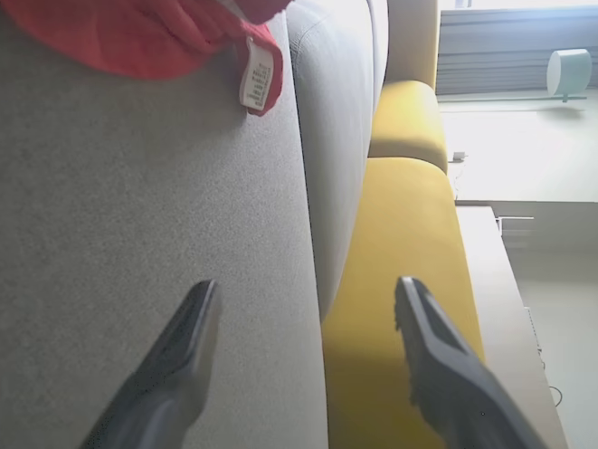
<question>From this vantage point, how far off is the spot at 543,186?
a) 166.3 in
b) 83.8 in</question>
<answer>b)</answer>
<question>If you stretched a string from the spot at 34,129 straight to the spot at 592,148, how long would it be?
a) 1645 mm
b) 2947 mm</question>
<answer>b)</answer>
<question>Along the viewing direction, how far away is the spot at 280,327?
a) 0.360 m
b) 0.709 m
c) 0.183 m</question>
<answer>a)</answer>
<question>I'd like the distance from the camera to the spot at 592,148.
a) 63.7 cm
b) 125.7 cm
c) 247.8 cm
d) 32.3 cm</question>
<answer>c)</answer>
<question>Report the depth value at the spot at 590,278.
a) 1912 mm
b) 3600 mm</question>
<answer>a)</answer>
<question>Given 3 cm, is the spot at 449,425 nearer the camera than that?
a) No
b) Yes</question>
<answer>a)</answer>
